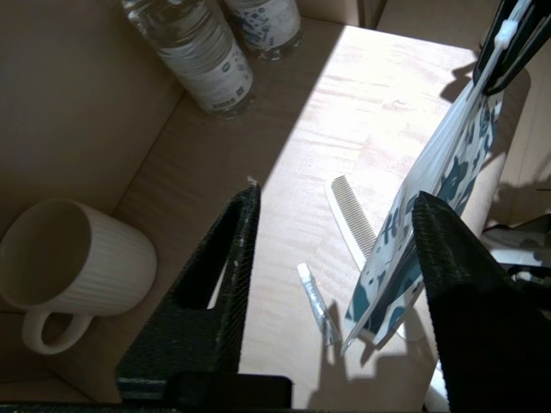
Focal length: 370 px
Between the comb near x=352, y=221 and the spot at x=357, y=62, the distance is 7.2 inches.
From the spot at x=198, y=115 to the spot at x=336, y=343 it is 11.4 inches.
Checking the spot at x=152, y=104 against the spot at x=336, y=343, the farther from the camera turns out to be the spot at x=152, y=104.
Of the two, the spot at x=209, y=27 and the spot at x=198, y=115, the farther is the spot at x=198, y=115.
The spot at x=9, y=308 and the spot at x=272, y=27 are 14.3 inches apart.
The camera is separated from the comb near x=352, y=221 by 13.5 inches.
